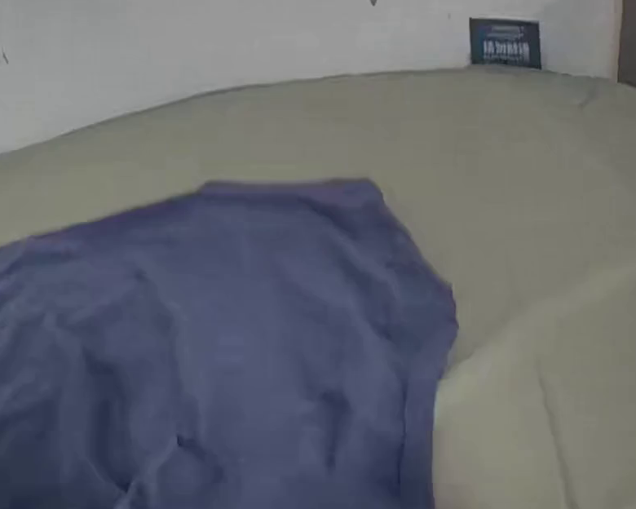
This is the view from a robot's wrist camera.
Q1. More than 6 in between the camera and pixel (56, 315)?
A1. Yes.

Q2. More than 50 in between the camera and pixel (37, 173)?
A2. No.

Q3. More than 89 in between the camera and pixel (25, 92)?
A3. No.

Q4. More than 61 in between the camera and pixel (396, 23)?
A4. No.

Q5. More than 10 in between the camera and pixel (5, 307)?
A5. Yes.

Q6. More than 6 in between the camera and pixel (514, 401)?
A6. Yes.

